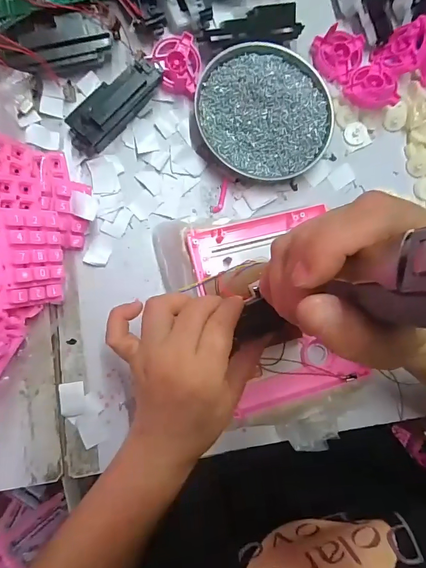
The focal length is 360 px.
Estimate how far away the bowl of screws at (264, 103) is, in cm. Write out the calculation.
Edge pixels: (265, 42), (265, 183)
Actual size ≈ 13.9 cm
Size in the image = 183 - 42 = 141 px
Depth = focal length · actual size / size in the image = 360 · 13.9 / 141 = 35.5 cm
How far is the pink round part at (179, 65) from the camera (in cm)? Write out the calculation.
Edge pixels: (186, 31), (186, 96)
Actual size ≈ 6.3 cm
Size in the image = 96 - 31 = 65 px
Depth = focal length · actual size / size in the image = 360 · 6.3 / 65 = 34.9 cm
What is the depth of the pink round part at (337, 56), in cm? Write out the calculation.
Edge pixels: (317, 70), (362, 35)
Actual size ≈ 6.0 cm
Size in the image = √((362 - 317)² + (70 - 35)²) = 57 px
Depth = focal length · actual size / size in the image = 360 · 6.0 / 57 = 37.9 cm
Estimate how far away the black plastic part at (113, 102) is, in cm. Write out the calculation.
Edge pixels: (74, 145), (157, 65)
Actual size ≈ 10.6 cm
Size in the image = √((157 - 74)² + (145 - 65)²) = 115 px
Depth = focal length · actual size / size in the image = 360 · 10.6 / 115 = 33.2 cm
